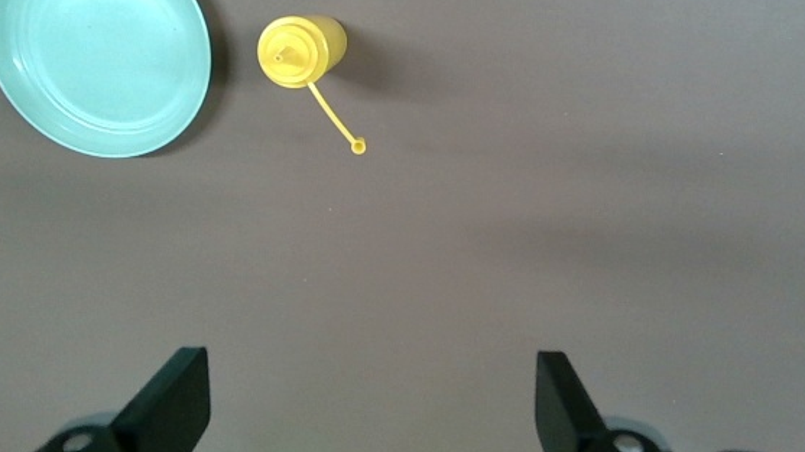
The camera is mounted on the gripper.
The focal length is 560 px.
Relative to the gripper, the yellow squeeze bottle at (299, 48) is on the left.
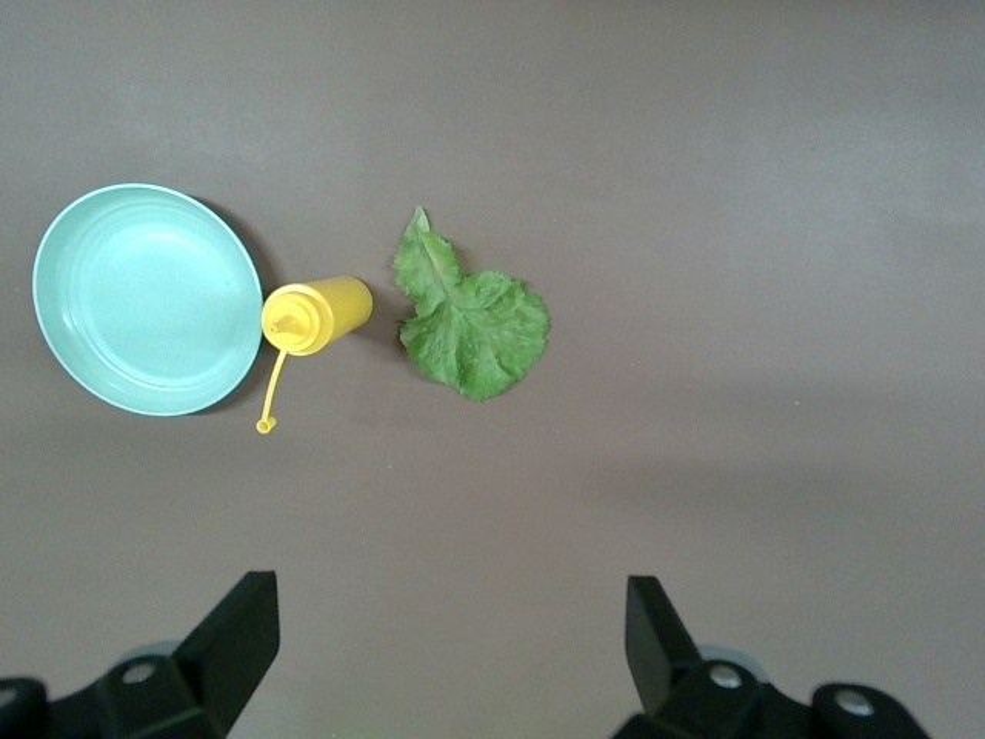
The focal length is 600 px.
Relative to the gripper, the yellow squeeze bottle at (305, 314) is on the left.
